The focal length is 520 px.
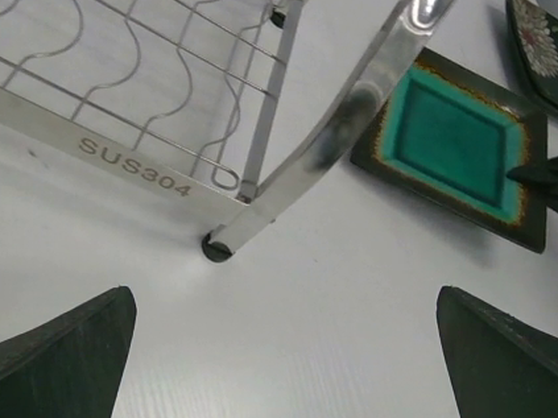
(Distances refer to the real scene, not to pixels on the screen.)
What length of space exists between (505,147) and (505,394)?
1.672ft

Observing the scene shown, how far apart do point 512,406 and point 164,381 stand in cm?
25.3

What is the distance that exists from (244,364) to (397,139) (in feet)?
0.874

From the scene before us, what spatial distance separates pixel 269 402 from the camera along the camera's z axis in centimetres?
33.8

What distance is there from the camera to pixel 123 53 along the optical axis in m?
0.398

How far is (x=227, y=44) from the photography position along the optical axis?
1.498 ft

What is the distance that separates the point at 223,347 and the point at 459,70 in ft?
1.398

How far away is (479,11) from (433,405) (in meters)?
0.584

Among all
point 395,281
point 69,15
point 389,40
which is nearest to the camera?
point 389,40

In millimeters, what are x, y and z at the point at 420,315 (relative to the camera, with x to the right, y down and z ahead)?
(121, 92, 437)

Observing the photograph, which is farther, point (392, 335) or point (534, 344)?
point (392, 335)

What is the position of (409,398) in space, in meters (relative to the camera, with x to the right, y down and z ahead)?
(0.102, 0.148, 0.395)

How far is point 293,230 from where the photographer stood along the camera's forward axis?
0.408 meters

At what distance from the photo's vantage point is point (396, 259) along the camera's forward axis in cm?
45.1

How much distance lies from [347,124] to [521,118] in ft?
1.386

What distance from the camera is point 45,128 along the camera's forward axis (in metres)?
0.290

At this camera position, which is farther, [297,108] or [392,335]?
[297,108]

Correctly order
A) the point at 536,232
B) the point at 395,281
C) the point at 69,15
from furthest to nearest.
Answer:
the point at 536,232, the point at 395,281, the point at 69,15

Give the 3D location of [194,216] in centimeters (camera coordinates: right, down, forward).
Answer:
(-6.0, 0.6, 37.0)

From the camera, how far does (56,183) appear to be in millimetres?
331

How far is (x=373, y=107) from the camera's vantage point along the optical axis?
0.251 m

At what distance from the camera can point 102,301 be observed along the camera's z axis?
0.422ft

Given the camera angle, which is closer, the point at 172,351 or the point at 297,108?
the point at 172,351
